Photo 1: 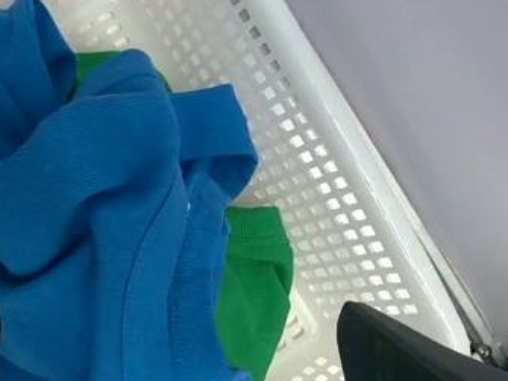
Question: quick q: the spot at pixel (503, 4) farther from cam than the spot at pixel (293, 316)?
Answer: No

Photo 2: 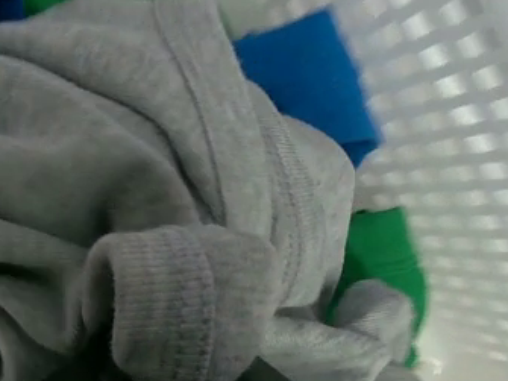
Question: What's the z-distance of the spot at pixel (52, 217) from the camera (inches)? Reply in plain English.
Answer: The depth is 4.5 in.

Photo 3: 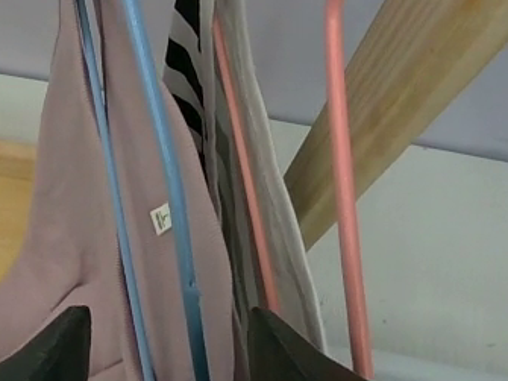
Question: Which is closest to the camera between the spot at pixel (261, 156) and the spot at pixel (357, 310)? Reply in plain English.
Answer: The spot at pixel (357, 310) is nearer.

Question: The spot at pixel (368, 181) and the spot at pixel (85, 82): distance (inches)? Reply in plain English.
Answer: Best guess: 5.3 in.

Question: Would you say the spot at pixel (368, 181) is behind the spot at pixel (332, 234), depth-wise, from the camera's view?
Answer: No

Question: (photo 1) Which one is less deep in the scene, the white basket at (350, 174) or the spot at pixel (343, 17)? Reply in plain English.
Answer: the white basket at (350, 174)

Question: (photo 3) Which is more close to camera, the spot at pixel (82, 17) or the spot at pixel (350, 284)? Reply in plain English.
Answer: the spot at pixel (350, 284)

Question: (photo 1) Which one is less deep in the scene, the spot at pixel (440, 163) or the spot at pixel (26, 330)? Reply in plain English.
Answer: The closer one is the spot at pixel (26, 330).

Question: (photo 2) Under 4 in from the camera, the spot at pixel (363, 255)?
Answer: No

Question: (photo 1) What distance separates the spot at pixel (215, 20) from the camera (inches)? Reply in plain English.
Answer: Looks like 13.5 in.

